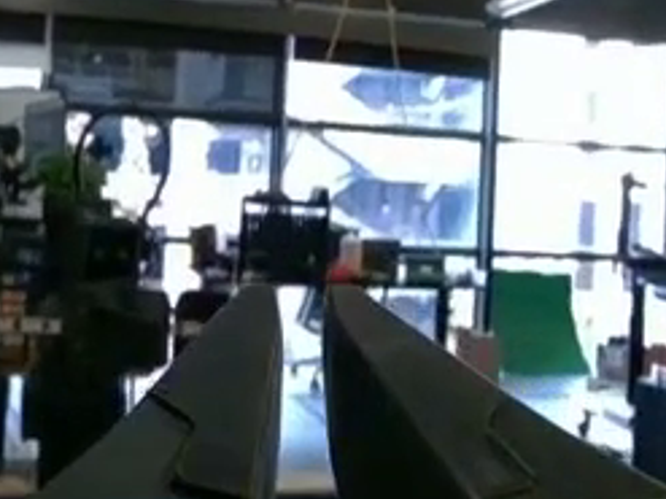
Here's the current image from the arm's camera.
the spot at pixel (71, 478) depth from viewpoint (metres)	0.06
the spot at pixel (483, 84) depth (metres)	5.61
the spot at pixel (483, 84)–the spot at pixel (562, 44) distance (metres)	0.57
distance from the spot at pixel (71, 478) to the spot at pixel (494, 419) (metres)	0.03
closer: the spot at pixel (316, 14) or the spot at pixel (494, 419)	spot at pixel (494, 419)
